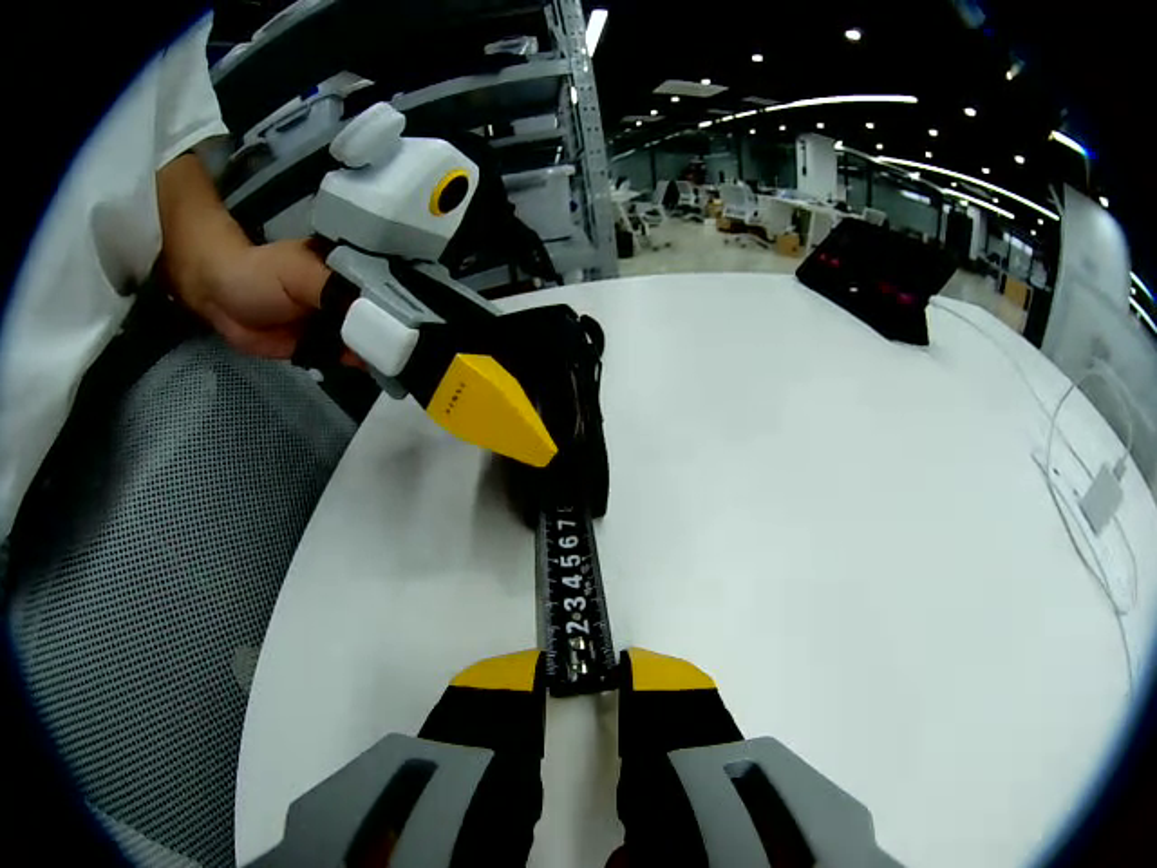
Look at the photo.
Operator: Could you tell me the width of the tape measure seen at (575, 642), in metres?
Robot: 0.022m
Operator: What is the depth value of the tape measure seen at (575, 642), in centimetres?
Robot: 11.1cm
